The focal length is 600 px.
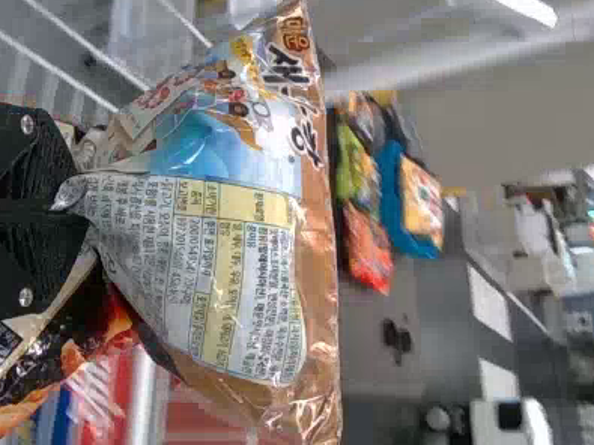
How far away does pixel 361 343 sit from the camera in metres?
1.256

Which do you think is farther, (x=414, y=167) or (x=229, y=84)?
(x=414, y=167)

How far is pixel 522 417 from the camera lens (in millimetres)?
3532

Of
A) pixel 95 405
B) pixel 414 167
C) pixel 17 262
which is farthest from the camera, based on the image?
pixel 414 167

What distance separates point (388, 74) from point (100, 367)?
292mm

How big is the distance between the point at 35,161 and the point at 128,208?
0.027 metres

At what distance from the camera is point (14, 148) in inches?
5.56

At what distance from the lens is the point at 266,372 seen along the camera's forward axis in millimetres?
168

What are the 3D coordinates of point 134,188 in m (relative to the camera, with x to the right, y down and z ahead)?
(-0.043, -0.009, 0.156)

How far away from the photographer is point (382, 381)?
1.335 metres

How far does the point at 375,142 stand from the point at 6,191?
1352 millimetres

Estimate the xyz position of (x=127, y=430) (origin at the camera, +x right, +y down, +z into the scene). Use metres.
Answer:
(-0.121, 0.149, 0.422)

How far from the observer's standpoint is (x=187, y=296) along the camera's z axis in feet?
0.516

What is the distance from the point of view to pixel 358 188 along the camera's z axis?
1.286 meters

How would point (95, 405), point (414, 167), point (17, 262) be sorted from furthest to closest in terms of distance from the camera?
1. point (414, 167)
2. point (95, 405)
3. point (17, 262)

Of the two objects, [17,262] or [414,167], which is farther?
[414,167]

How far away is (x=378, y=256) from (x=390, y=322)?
0.204 m

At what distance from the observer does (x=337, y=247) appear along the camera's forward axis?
4.083 ft

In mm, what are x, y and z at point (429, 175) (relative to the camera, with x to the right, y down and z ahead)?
(340, -123, 1537)

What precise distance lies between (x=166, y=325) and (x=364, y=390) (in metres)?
1.151

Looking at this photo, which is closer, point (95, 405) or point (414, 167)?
point (95, 405)

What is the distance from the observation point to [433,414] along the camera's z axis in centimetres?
378.0

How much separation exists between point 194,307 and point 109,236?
3.0 centimetres
